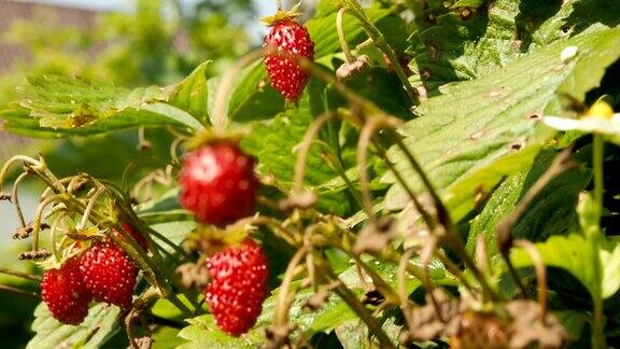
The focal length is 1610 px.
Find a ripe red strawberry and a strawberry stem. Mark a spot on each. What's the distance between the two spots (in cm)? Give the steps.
Ripe red strawberry: pixel (237, 287), depth ≈ 26.7 cm
Strawberry stem: pixel (225, 91), depth ≈ 22.9 cm
Difference in the image plane ≈ 3.0 cm
Depth difference = 26.7 - 22.9 = 3.8 cm
Distance = √(difference in the image plane² + depth difference²) = √(3.0² + 3.8²) = 4.8 cm
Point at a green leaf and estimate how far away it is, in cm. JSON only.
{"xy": [538, 211], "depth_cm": 30.8}
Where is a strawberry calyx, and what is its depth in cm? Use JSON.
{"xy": [212, 139], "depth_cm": 23.4}
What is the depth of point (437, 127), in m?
0.299
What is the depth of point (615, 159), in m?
0.312
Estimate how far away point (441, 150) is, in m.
0.284
